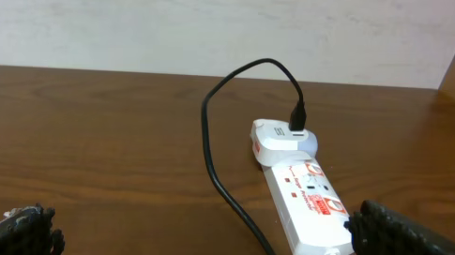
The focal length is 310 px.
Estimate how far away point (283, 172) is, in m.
0.34
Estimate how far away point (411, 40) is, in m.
0.60
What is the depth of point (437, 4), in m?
0.57
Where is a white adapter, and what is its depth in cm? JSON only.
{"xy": [311, 209], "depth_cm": 29.6}
